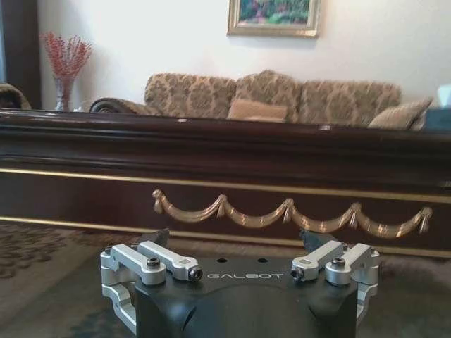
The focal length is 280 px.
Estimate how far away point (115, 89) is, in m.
2.618
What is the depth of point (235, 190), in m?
0.456
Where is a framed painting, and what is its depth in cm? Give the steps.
Position in the image: (266, 17)
Edge pixels: (229, 18), (319, 18)
Size in the image = 319 - 229 = 90 px
Real size ≈ 78.3 cm
Distance = focal length · real size / size in the image = 280 · 78.3 / 90 = 243.6 cm
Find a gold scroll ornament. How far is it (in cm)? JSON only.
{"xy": [354, 217], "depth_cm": 44.6}
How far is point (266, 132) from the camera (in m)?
0.417
